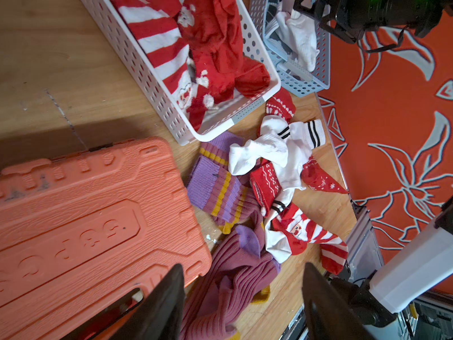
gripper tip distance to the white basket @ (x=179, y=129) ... 0.22m.
